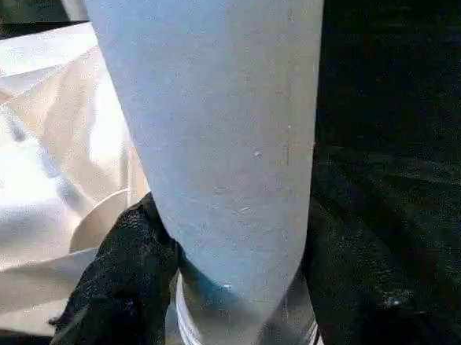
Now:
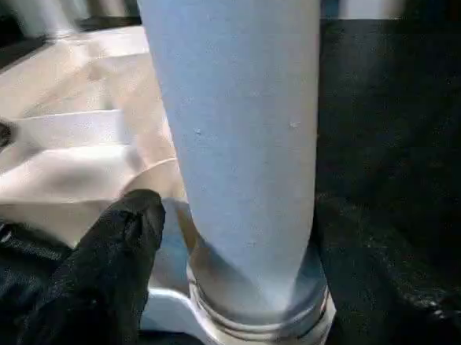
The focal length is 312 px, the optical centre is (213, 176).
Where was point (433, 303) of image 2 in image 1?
on the gripper
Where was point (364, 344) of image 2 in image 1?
on the gripper
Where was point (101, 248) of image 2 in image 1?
on the gripper
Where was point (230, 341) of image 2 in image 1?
out of view
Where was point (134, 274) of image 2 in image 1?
on the gripper
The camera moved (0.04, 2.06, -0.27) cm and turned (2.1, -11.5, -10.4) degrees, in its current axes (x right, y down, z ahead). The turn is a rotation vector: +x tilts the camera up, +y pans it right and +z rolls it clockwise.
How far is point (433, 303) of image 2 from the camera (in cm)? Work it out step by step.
Same point in image 1: it moves with the camera, so can't triangulate
Depth by eye ≈ 4.8 cm
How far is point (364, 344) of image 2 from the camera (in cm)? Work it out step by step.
Same point in image 1: it moves with the camera, so can't triangulate
Depth by eye ≈ 5.9 cm
